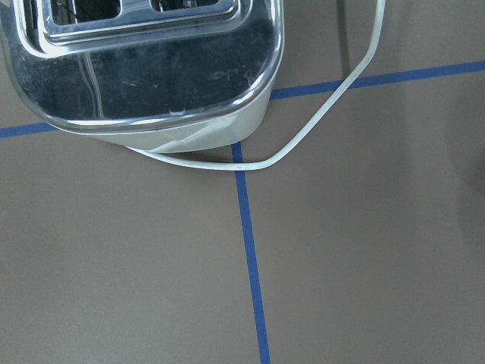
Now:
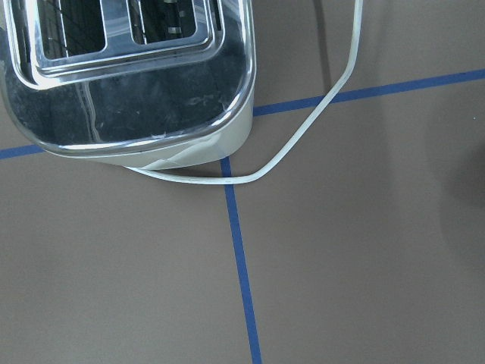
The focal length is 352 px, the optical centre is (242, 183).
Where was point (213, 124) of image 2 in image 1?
[234, 103]
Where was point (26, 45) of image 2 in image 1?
[32, 9]
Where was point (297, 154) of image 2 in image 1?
[312, 141]
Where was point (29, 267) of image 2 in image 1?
[30, 251]
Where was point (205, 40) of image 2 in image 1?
[230, 9]
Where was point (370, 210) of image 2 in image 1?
[386, 201]
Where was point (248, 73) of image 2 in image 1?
[276, 47]
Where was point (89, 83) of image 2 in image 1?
[102, 52]
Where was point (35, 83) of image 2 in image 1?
[42, 51]
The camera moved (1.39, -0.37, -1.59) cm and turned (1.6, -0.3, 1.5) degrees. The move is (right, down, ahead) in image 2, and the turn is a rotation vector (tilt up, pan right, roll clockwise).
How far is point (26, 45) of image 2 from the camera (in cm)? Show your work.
In image 1: (32, 9)
Lens distortion: small
Without the rotation = (32, 9) rotated by (-1.6, 0.3, -1.5) degrees = (33, 27)
Shift in y = 27 - 45 = -18 px
Pixels from centre = 27 - 183 = -156 px
Depth = (focal length * move down - pixels from centre * move ahead) / shift = (352 * (-0.37) - (-156) * (-1.59)) / (-18) = (-130.24 - 248.04) / (-18) = -378.28 / (-18) = 21.0 cm
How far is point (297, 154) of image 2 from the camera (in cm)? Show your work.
In image 1: (312, 141)
Lens distortion: small
Without the rotation = (312, 141) rotated by (-1.6, 0.3, -1.5) degrees = (313, 149)
Shift in x = 313 - 297 = 16 px
Pixels from centre = 313 - 242 = 71 px
Depth = (focal length * move right - pixels from centre * move ahead) / shift = (352 * 1.39 - 71 * (-1.59)) / 16 = (489.28 - (-112.89)) / 16 = 602.17 / 16 = 37.6 cm
